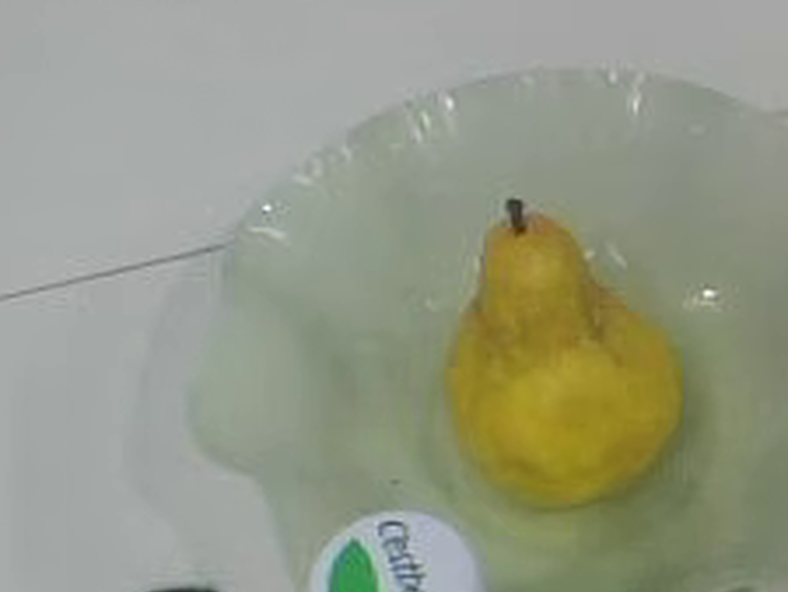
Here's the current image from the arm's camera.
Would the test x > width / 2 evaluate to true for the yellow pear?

yes

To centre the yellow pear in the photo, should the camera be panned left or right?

right

